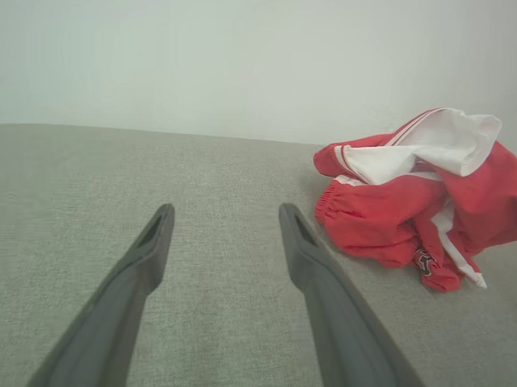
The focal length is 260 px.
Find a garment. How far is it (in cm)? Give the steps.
Location: (432, 196)
Opposite edges: (353, 254), (504, 147)
Apparent size = √((504 - 353)² + (254 - 147)²) = 185 px
Physical size ≈ 15.5 cm
Distance = focal length · physical size / apparent size = 260 · 15.5 / 185 = 21.8 cm
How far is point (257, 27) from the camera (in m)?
0.54
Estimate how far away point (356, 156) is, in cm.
27.3
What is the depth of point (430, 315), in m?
0.23
